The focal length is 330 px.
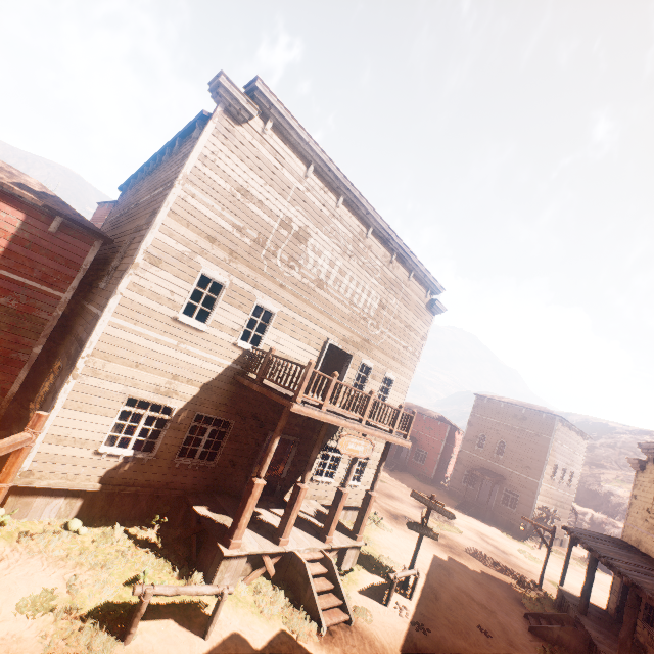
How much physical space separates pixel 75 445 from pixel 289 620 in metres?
6.69

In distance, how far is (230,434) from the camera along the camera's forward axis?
1077 centimetres

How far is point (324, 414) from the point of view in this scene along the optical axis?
891cm

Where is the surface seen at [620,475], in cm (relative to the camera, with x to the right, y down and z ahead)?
(4425, 2239, 4925)

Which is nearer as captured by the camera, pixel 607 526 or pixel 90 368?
pixel 90 368

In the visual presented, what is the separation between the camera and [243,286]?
1036 centimetres

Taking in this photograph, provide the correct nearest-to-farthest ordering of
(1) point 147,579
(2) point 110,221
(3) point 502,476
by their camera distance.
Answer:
(1) point 147,579
(2) point 110,221
(3) point 502,476

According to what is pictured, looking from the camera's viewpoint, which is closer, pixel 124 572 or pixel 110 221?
pixel 124 572

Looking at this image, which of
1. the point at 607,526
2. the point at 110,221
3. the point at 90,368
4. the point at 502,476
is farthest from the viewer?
the point at 607,526

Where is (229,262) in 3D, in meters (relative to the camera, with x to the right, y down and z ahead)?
(-2.96, -1.97, 9.93)

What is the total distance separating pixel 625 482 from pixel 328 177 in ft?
204

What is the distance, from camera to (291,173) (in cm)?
1097

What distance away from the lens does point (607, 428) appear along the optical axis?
64750mm

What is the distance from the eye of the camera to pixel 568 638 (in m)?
12.0

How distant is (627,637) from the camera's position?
10.1m

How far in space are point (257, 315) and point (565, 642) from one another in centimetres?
2241

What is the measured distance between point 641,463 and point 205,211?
72.7 feet

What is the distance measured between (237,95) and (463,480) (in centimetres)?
3697

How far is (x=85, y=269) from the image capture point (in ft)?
32.7

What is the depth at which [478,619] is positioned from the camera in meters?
11.7

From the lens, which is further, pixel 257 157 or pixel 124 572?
pixel 257 157

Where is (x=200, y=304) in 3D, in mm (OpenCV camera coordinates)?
(-3700, -674, 9586)

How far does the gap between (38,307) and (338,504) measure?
35.4 ft
